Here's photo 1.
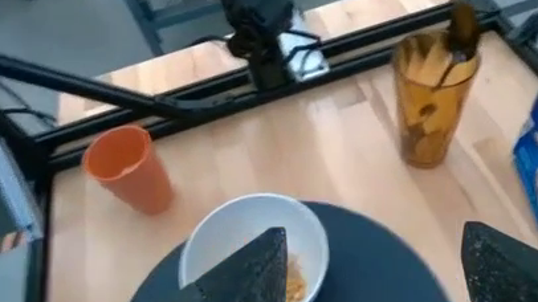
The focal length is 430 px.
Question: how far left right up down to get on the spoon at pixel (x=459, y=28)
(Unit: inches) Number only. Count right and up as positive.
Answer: [4.7, 1.8]

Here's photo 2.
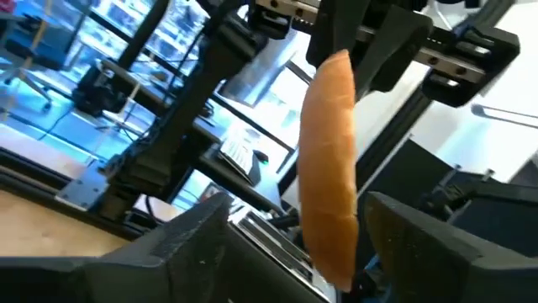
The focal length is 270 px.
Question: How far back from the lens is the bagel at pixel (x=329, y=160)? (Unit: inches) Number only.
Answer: 3.9

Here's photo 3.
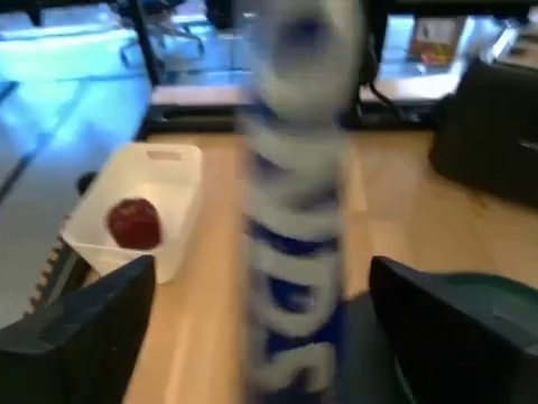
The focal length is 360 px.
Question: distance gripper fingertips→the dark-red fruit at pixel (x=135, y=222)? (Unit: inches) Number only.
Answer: 14.3

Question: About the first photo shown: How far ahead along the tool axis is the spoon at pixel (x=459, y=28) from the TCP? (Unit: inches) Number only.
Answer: 14.2

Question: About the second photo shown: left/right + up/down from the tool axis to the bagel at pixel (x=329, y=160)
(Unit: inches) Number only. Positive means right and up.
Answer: [0.4, 0.8]

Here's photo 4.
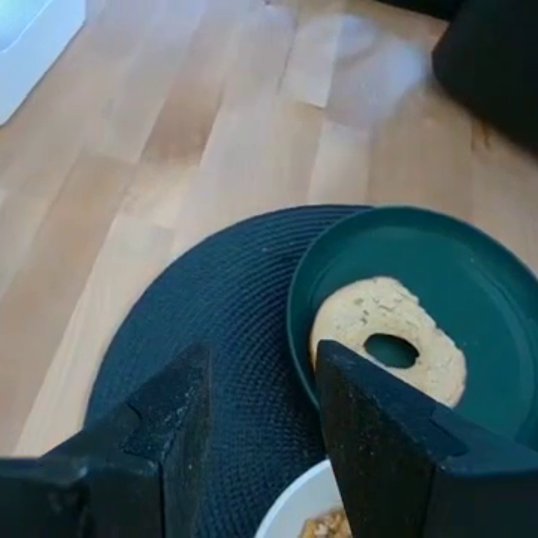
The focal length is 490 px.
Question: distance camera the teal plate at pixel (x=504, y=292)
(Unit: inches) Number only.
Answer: 13.9

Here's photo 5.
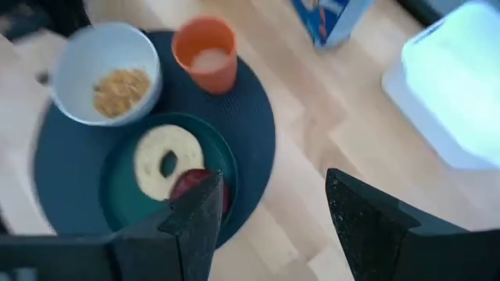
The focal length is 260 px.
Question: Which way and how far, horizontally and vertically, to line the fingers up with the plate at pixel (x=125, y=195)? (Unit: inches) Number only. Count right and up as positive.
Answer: [-7.7, -6.0]

